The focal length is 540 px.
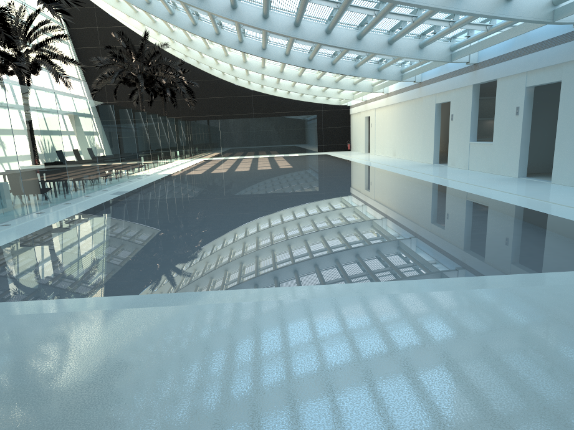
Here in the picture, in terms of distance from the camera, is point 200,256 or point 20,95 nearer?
point 200,256

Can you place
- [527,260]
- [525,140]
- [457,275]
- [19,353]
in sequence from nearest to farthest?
[19,353], [457,275], [527,260], [525,140]

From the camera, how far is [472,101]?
720 inches

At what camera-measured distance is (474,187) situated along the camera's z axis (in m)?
13.3

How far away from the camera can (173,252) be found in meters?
7.21

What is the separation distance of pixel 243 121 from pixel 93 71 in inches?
444

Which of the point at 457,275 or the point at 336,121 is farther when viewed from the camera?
the point at 336,121

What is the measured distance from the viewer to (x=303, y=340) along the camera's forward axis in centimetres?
370

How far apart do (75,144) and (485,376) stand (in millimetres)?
14402

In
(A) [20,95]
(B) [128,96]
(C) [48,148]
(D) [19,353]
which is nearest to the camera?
(D) [19,353]

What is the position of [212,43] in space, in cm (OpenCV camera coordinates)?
(-374, -846, 2920)

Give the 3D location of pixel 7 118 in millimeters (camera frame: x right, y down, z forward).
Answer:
(-5609, -1892, 11337)

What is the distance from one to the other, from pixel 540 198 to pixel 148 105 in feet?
112

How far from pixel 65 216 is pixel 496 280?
9.17 m

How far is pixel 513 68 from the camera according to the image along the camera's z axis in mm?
15265

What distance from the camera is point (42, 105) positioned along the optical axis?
13301 millimetres

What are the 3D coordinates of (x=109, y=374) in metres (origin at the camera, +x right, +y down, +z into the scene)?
(-1.11, 0.98, 3.26)

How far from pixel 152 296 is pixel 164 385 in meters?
2.15

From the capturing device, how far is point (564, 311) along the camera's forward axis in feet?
13.4

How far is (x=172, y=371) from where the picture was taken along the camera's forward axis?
327 centimetres

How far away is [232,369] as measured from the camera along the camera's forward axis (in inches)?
128

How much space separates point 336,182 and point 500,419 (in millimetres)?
14305

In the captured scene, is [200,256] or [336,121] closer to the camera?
[200,256]
